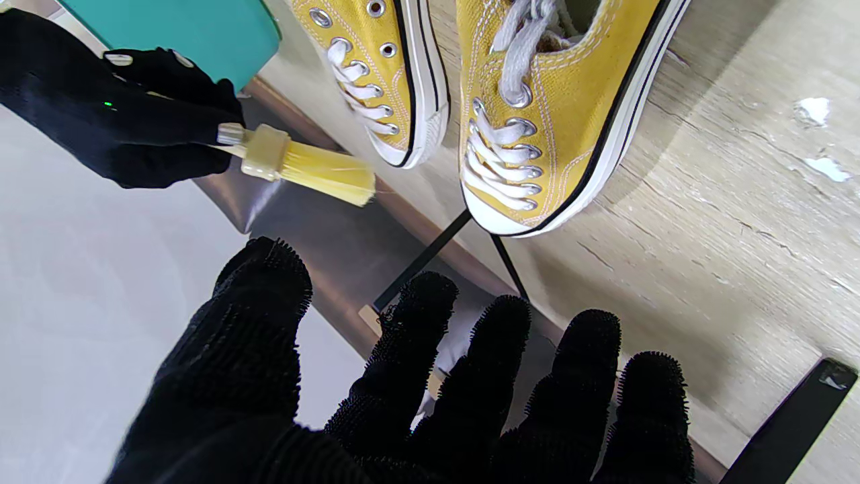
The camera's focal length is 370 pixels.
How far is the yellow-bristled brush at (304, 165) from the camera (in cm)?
22.9
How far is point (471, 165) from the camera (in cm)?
19.9
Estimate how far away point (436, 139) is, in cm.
29.0
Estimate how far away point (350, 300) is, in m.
0.552
